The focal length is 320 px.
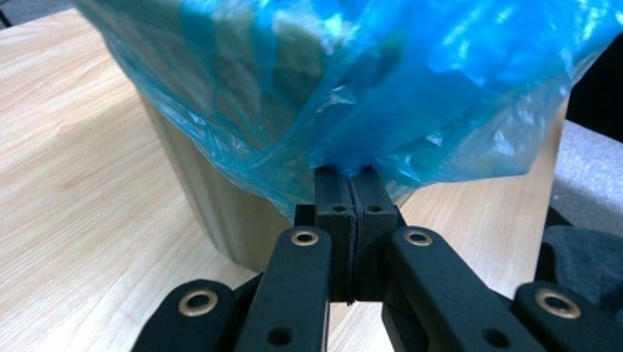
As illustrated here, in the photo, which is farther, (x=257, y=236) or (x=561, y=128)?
(x=561, y=128)

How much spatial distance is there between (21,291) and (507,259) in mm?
357

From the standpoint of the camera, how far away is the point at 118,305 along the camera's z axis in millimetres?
208

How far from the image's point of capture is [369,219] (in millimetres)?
80

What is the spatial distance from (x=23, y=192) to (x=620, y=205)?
167.7 centimetres

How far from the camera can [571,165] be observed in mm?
1306

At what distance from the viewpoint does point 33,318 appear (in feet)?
0.646

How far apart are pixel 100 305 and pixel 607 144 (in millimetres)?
1915

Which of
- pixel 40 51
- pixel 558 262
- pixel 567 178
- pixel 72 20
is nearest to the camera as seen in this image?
pixel 558 262

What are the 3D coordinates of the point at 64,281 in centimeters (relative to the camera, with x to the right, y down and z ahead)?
(-16.5, 7.0, 21.2)

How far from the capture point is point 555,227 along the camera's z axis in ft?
1.090

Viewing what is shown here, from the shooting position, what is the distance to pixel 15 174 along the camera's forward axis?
255 mm

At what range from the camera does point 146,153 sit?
0.286m

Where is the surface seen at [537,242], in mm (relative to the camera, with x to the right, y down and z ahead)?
(200, 59, 284)

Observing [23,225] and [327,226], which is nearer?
[327,226]

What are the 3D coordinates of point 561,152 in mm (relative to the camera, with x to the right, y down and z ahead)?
(1055, -100, 1351)

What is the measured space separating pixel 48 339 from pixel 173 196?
0.117 m

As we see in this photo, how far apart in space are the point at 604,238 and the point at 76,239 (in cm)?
48.5

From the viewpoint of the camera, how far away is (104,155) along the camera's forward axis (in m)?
0.278

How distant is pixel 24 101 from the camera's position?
0.997 feet

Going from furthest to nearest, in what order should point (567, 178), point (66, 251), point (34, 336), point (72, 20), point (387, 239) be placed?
point (567, 178) → point (72, 20) → point (66, 251) → point (34, 336) → point (387, 239)

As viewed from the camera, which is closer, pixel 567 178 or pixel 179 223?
pixel 179 223

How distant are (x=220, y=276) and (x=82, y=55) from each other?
0.311 metres
